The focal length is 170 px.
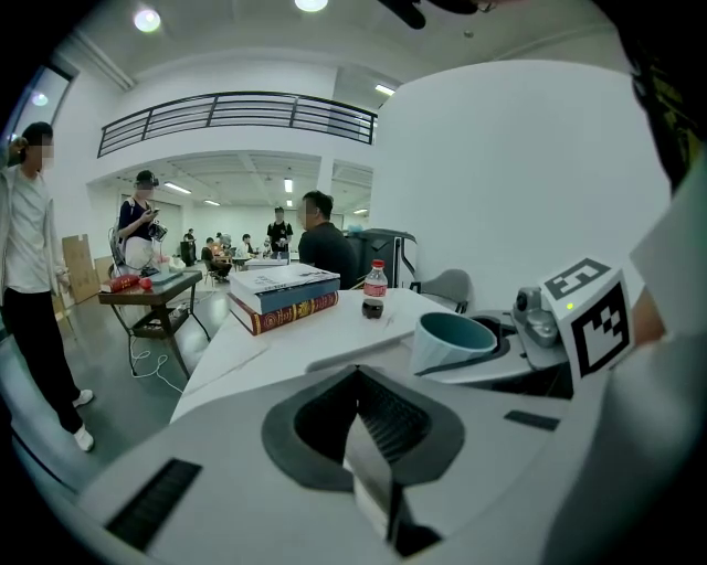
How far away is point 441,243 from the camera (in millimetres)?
1498

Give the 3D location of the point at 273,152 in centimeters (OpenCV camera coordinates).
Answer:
(-133.9, -216.5, 216.1)

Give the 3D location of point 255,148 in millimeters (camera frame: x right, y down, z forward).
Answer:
(-1589, -2182, 1996)

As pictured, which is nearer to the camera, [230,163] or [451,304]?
[451,304]

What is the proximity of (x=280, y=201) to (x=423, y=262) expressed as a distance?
4.849 metres

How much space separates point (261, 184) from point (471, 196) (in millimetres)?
4769

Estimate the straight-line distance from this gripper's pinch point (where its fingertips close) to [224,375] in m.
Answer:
0.244

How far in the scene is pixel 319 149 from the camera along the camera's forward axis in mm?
2320

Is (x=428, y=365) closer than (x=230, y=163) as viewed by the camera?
Yes

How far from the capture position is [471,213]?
1.179 m

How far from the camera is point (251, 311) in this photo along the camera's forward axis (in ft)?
1.023

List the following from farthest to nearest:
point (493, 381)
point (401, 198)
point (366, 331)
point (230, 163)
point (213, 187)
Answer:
point (213, 187), point (230, 163), point (401, 198), point (366, 331), point (493, 381)

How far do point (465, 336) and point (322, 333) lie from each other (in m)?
0.284

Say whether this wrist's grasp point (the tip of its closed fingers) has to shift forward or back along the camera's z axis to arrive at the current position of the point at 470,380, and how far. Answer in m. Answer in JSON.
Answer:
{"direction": "back", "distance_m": 0.019}

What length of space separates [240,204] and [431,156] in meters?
5.552

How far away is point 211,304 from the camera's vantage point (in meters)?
2.157

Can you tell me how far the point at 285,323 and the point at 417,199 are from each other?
1972mm

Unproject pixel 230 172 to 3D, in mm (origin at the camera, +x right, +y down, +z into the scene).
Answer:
(-2820, -2529, 2832)

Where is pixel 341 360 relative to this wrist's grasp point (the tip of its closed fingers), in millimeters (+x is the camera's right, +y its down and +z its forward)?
(-28, 69, 141)

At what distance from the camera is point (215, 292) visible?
2697mm

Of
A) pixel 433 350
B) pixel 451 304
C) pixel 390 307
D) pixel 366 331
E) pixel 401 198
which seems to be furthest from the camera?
pixel 401 198

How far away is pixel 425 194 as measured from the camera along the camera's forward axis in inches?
64.01

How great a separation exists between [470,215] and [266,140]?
3091 mm

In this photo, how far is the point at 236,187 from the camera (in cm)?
388.8

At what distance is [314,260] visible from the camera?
0.983m

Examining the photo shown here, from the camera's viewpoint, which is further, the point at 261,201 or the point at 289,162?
the point at 261,201

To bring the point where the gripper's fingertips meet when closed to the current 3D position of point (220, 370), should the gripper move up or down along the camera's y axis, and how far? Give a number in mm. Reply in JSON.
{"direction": "down", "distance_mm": 86}
